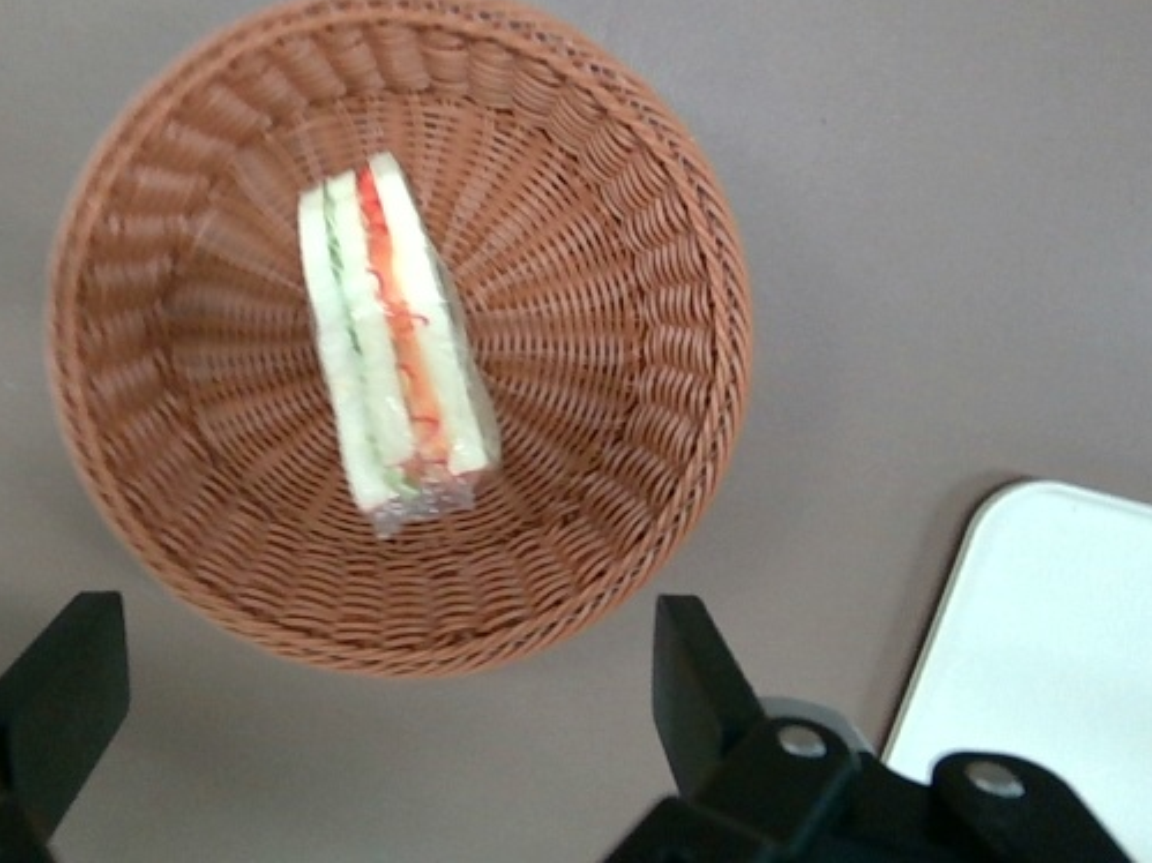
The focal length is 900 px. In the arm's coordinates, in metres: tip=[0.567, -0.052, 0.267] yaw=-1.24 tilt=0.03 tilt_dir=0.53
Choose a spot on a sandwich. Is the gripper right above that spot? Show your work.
Sandwich: at (384, 351)
Going straight down, the gripper lands at: (428, 417)
Error right in the image ≈ -0.017 m
Error up in the image ≈ 0.019 m
Image right, in the arm's axes = (cos(yaw), sin(yaw)) = (cos(-1.24), sin(-1.24)) = (0.325, -0.946)
Image up, in the arm's axes = (-sin(yaw), cos(yaw)) = (0.946, 0.325)
Move = error right × image right + error up × image up = -0.017 × (0.325, -0.946) + 0.019 × (0.946, 0.325) = (0.012, 0.022) m
Goal = tip + move = (0.567, -0.052) + (0.012, 0.022) = (0.579, -0.030) m
Distance to move = √(0.012² + 0.022²) = 0.025 m
Lined up (within 0.02 m)? 0.025 ≥ 0.02, so no
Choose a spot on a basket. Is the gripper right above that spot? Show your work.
Basket: at (631, 451)
Going straight down, the gripper lands at: (428, 417)
Error right in the image ≈ 0.088 m
Error up in the image ≈ -0.041 m
Image right, in the arm's axes = (cos(yaw), sin(yaw)) = (cos(-1.24), sin(-1.24)) = (0.325, -0.946)
Image up, in the arm's axes = (-sin(yaw), cos(yaw)) = (0.946, 0.325)
Move = error right × image right + error up × image up = 0.088 × (0.325, -0.946) + (-0.041) × (0.946, 0.325) = (-0.010, -0.097) m
Goal = tip + move = (0.567, -0.052) + (-0.010, -0.097) = (0.557, -0.149) m
Distance to move = √((-0.010)² + (-0.097)²) = 0.098 m
Lined up (within 0.02 m)? 0.098 ≥ 0.02, so no
